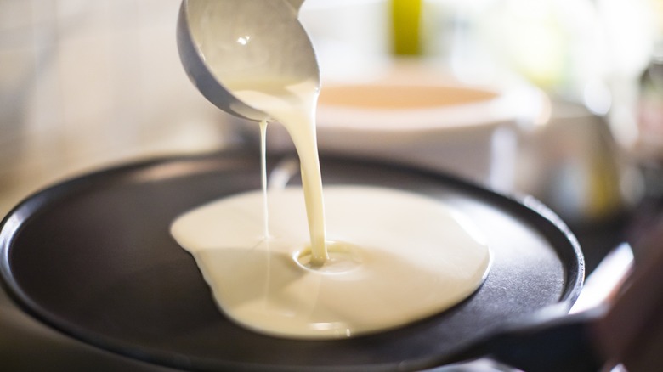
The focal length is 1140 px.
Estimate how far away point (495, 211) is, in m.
0.788
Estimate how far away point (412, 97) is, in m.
1.038
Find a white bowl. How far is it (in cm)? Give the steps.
Location: (426, 125)
Endpoints: (270, 130), (533, 122)
Span in pixels = sqrt((533 - 270)^2 + (130 - 122)^2) = 263 px
True span ≈ 21.0 cm
Depth = focal length * true span / span in pixels = 1140 * 21.0 / 263 = 91.0 cm
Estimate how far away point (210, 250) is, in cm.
70.7
